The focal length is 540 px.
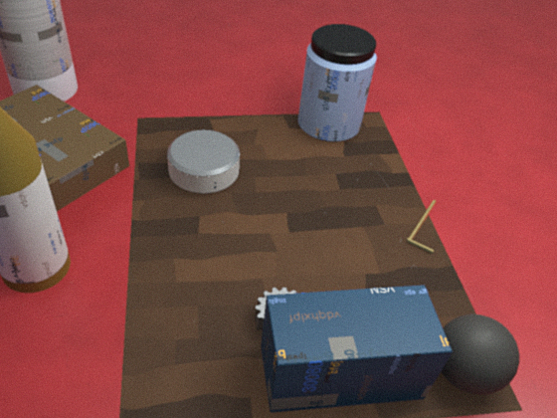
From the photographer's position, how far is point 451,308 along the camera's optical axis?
54.1 cm

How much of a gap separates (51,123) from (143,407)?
367 millimetres

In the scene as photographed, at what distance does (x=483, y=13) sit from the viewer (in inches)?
41.10

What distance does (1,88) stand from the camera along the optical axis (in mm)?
750

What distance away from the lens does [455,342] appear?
0.45 metres

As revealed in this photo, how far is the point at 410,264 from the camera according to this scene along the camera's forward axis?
0.58 m

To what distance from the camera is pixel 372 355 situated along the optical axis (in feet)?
1.32

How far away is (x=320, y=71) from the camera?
650mm

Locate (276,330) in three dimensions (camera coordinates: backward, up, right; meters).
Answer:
(-0.411, -0.094, -0.002)

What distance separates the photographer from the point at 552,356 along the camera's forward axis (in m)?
0.51

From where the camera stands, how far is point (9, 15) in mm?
636

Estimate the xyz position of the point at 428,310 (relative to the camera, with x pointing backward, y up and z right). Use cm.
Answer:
(-43.8, -8.1, 12.0)

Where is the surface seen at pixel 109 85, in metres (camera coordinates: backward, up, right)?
(-0.777, 0.181, -0.246)
